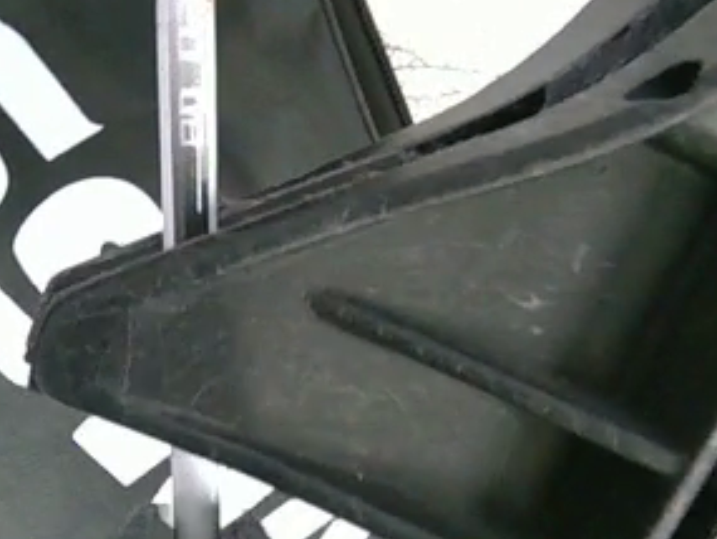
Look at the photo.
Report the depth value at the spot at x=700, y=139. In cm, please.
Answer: about 11.3 centimeters
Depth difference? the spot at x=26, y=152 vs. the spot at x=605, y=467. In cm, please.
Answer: about 6.8 centimeters
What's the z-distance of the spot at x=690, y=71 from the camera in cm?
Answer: about 11.7 centimeters
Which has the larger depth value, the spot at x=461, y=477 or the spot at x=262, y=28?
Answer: the spot at x=262, y=28
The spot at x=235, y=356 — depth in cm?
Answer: about 11.4 centimeters
